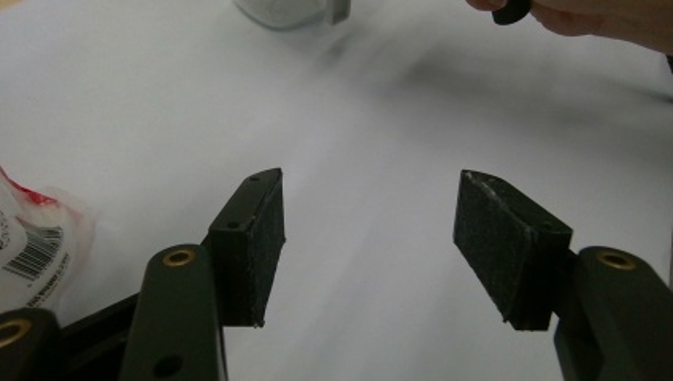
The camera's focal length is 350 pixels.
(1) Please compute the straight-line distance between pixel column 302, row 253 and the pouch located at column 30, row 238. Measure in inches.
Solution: It's about 4.7 in.
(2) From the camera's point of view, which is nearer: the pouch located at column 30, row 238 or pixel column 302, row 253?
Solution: The pouch located at column 30, row 238, it seems.
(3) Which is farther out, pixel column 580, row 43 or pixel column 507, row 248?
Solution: The more distant is pixel column 580, row 43.
